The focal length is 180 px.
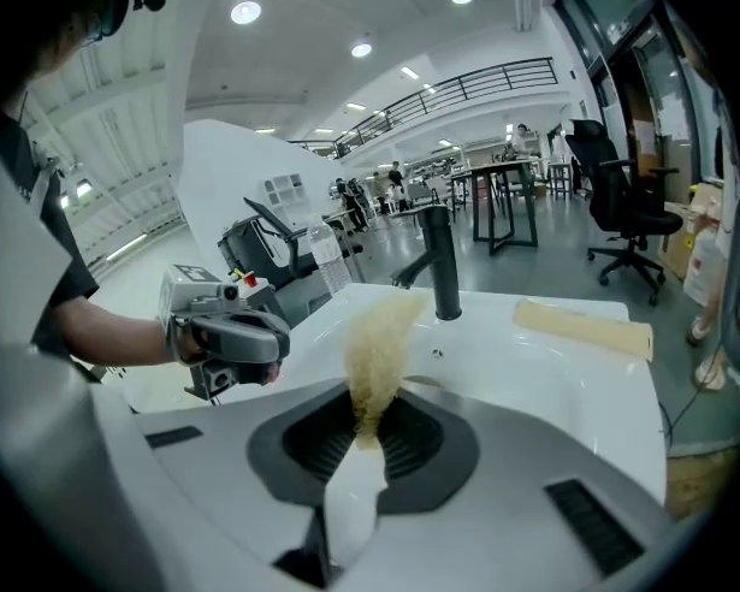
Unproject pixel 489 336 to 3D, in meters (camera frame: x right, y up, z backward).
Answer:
(0.174, -0.060, -0.235)

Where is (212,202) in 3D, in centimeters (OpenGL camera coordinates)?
(-249.9, 145.1, -211.9)

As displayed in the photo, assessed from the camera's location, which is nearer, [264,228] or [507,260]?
[507,260]

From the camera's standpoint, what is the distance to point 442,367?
260mm

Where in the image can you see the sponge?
(380,335)

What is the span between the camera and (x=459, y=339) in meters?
0.256

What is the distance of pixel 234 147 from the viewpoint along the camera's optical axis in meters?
2.345

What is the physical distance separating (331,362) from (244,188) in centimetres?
387.3

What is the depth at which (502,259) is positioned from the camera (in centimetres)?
132.9

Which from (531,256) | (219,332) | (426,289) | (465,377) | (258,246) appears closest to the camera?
(219,332)

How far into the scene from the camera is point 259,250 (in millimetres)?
2173

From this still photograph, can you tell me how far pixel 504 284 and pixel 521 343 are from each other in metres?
1.136

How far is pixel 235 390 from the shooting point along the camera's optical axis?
0.950ft

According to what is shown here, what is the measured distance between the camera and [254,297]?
93.6 cm

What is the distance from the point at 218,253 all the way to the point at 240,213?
0.889 metres

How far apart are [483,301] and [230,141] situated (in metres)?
4.552

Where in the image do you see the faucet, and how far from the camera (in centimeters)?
(438, 262), 24.2 centimeters

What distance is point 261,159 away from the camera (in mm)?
2872

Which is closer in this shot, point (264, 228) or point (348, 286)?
point (348, 286)
